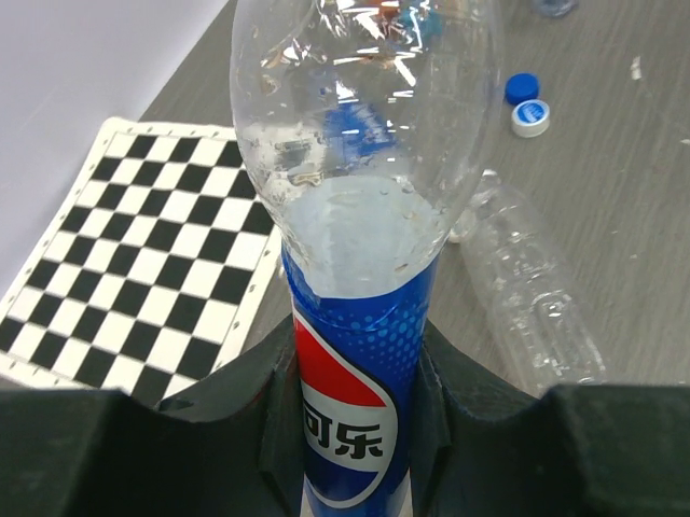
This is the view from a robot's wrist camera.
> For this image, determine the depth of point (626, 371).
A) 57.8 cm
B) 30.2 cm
B)
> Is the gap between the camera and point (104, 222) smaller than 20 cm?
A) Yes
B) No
B)
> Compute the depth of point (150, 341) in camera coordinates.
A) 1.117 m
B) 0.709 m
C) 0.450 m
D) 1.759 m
C)
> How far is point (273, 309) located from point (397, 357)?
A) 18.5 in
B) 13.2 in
B)
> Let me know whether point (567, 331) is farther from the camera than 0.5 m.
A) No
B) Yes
A)
